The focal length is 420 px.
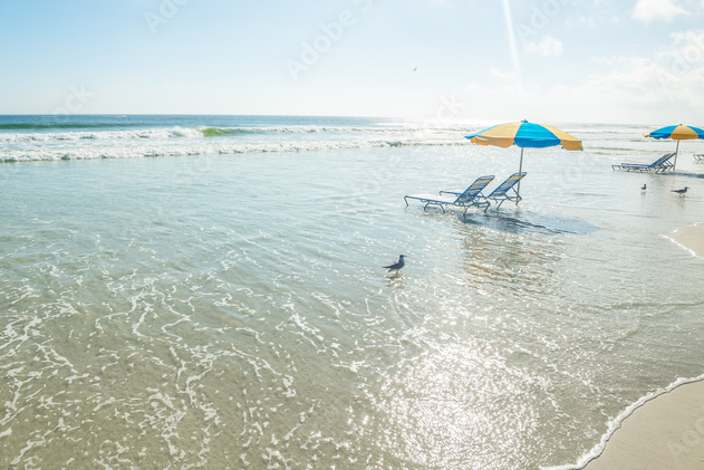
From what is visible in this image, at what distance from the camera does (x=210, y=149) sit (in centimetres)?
2927

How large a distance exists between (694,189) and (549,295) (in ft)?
53.9

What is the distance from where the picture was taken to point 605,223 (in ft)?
40.3

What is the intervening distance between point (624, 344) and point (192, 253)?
6498 millimetres

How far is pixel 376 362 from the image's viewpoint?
16.0 ft

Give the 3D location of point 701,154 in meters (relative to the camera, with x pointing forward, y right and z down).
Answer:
(33.31, 23.04, -5.78)

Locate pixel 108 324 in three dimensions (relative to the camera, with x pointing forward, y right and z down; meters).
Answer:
(5.04, -3.13, 1.15)

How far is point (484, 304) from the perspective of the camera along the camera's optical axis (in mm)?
6630

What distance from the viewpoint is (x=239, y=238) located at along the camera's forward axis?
8787 millimetres

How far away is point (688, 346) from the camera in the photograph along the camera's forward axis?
5.93 metres

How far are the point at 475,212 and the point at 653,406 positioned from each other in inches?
345

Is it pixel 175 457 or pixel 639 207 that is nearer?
pixel 175 457

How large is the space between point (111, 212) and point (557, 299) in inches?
399

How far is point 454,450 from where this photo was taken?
379 cm

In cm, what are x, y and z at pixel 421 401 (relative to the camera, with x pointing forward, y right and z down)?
(434, 58, 153)

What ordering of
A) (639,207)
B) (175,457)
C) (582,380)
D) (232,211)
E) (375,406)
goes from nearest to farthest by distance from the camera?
(175,457)
(375,406)
(582,380)
(232,211)
(639,207)

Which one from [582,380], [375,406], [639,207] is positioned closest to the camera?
[375,406]

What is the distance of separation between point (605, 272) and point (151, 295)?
760 cm

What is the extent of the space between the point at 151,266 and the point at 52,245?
2546mm

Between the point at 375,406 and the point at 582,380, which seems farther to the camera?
the point at 582,380

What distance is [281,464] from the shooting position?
11.1 ft

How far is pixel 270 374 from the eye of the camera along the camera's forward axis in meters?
4.45

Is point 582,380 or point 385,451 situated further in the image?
point 582,380
